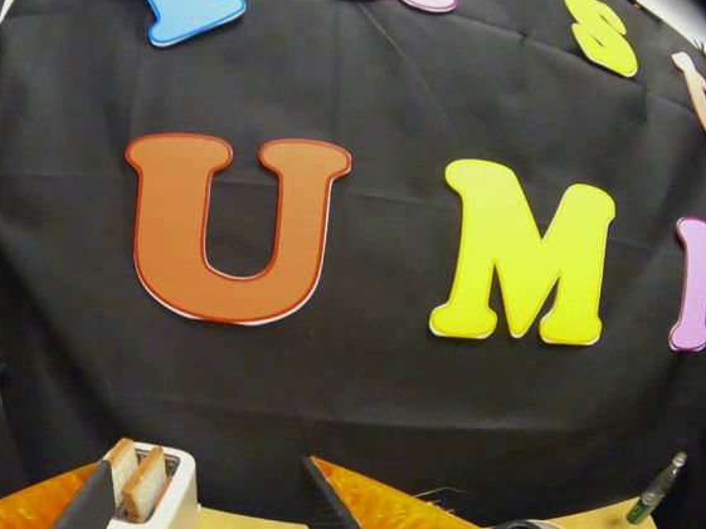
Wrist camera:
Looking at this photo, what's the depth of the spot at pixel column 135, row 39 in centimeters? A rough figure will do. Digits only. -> 47
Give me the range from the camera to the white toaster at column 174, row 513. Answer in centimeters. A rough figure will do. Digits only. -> 31
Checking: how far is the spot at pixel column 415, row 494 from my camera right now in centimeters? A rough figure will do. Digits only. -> 58
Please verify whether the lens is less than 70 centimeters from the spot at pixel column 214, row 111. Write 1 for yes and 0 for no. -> 1
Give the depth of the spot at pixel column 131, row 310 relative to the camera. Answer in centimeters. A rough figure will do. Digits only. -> 51
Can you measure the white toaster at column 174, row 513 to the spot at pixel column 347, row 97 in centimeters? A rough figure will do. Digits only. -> 63
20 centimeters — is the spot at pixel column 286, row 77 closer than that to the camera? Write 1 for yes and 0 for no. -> 0
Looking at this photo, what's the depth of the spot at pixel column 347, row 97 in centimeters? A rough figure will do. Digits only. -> 53
